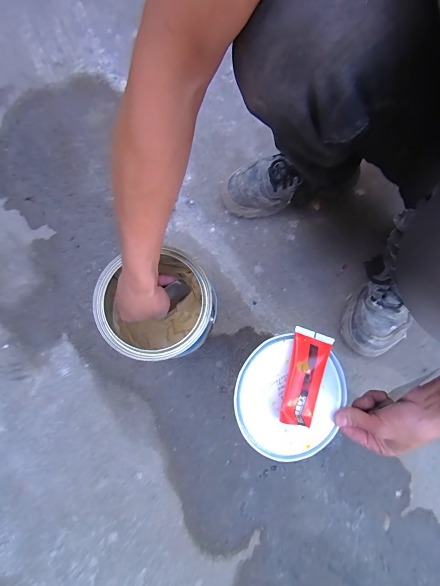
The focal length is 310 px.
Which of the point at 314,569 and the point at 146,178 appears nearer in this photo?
the point at 146,178

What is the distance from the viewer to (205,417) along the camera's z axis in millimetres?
533

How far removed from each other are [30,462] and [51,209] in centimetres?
45.5

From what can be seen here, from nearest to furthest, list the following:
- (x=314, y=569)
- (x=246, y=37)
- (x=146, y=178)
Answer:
1. (x=246, y=37)
2. (x=146, y=178)
3. (x=314, y=569)

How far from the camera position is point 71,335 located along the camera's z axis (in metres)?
0.55

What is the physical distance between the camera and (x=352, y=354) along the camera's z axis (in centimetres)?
55.6

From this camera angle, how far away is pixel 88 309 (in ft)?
1.84

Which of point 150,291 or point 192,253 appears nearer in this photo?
point 150,291

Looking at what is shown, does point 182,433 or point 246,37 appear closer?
point 246,37

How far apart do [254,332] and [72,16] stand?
808mm

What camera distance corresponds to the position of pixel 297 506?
0.51 meters

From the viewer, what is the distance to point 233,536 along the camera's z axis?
1.621ft

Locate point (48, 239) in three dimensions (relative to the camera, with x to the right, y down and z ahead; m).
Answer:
(-0.331, -0.103, 0.591)

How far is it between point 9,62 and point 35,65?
0.202 feet

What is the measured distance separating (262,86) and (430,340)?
0.54 m

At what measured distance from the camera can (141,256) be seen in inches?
13.25

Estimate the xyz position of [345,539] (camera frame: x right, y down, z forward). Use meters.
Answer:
(0.201, 0.397, 0.493)

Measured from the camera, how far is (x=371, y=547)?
1.629 feet

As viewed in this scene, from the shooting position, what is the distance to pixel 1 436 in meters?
0.52

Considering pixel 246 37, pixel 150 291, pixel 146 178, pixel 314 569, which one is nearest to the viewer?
pixel 246 37

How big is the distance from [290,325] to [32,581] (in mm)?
576

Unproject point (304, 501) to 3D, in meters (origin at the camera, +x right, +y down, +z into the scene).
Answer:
(0.140, 0.347, 0.509)

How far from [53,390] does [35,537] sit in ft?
0.73
